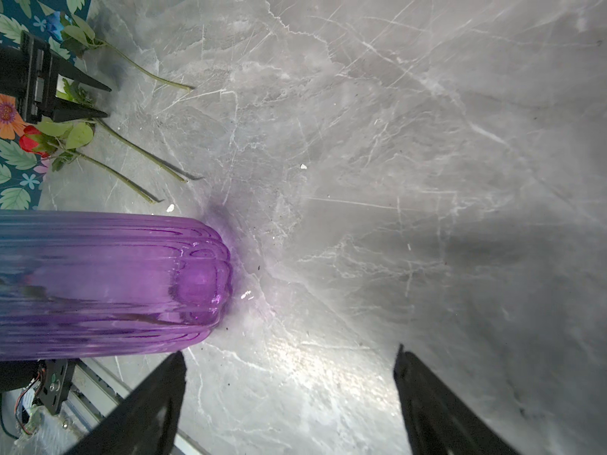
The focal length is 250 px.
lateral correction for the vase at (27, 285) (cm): left: 14.7
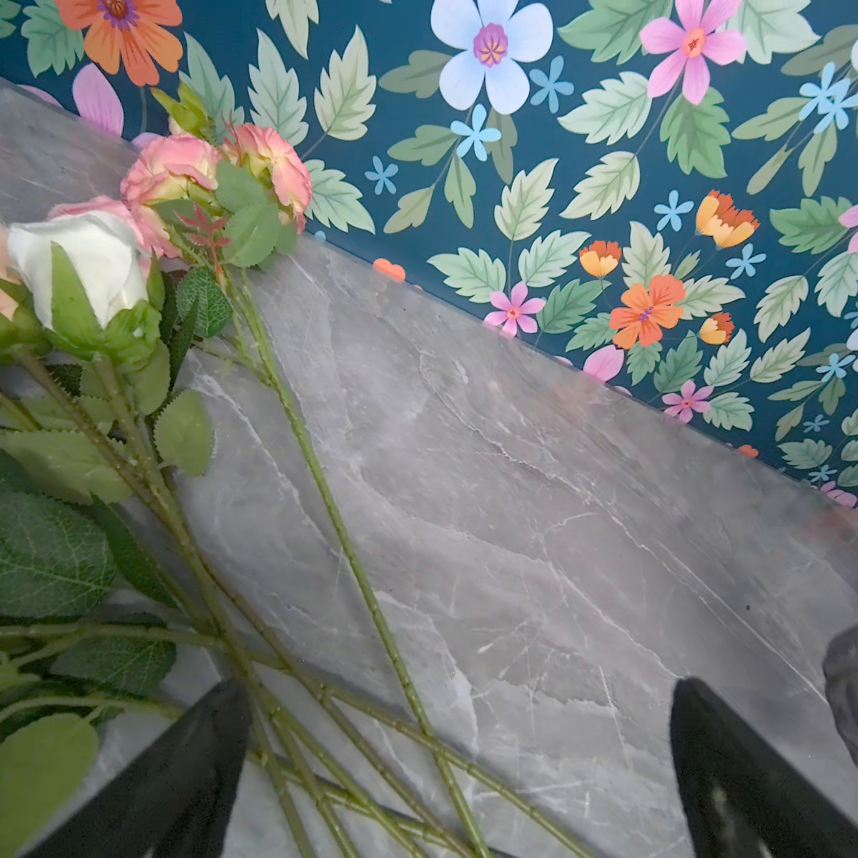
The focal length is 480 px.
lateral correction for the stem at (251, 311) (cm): left: 13.6
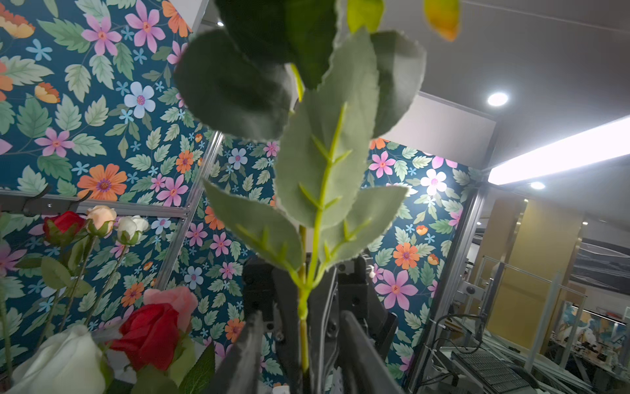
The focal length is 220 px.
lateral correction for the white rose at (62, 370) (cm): left: 17.7
